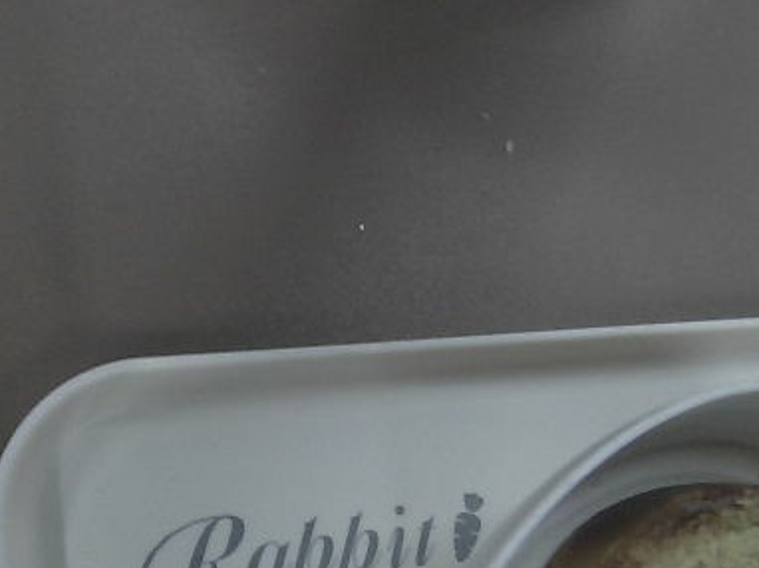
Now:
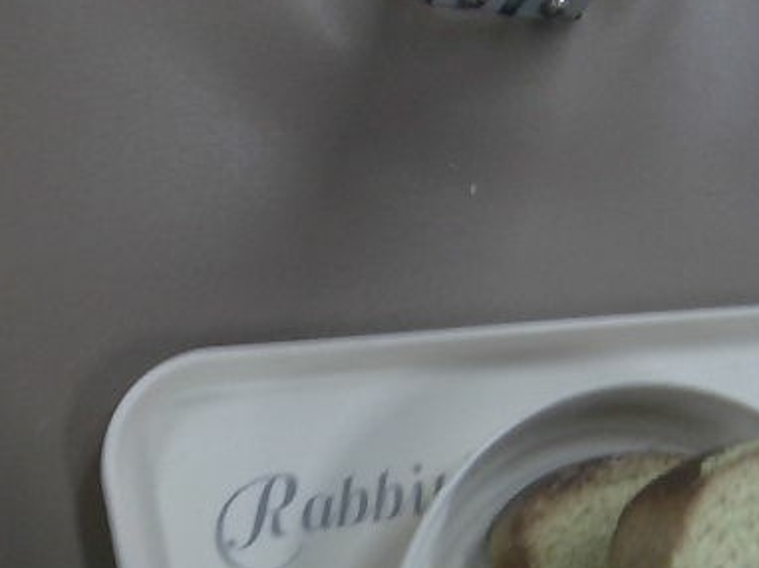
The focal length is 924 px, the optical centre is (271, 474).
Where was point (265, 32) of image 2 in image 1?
out of view
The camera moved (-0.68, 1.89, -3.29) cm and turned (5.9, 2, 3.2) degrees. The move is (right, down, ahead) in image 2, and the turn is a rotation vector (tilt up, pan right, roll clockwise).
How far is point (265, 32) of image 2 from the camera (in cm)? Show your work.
Match in image 1: out of view, so can't triangulate
Estimated depth ≈ 29.2 cm
